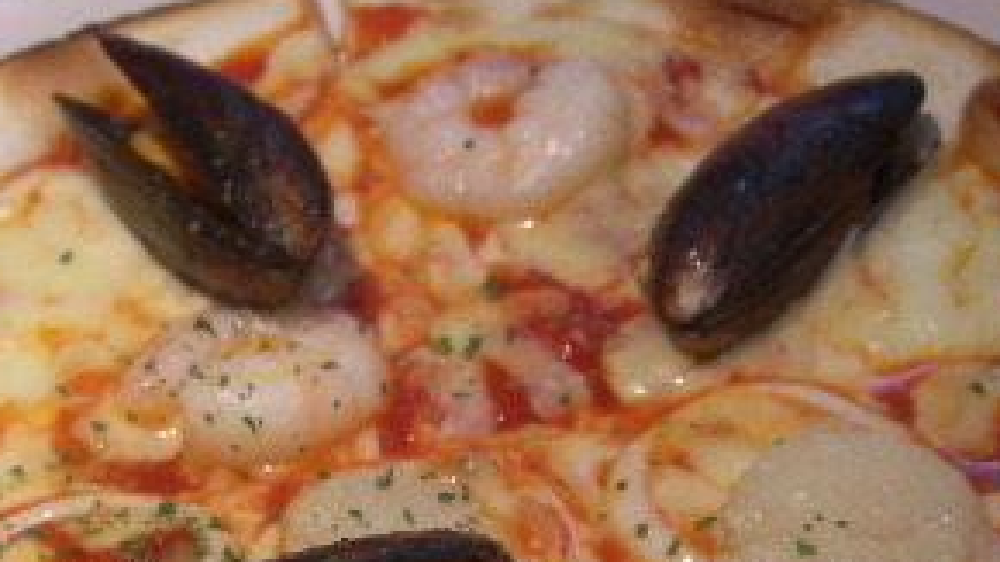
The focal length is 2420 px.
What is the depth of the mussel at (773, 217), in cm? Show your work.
Opposite edges: (662, 325), (913, 73)
Real size ≈ 5.4 cm
Size in pixels = √((913 - 662)² + (325 - 73)²) = 356 px
Distance from the camera = focal length · real size / size in pixels = 2420 · 5.4 / 356 = 36.7 cm
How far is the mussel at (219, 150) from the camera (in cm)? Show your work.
Opposite edges: (55, 95), (315, 268)
Real size ≈ 4.9 cm
Size in pixels = √((315 - 55)² + (268 - 95)²) = 312 px
Distance from the camera = focal length · real size / size in pixels = 2420 · 4.9 / 312 = 38.0 cm
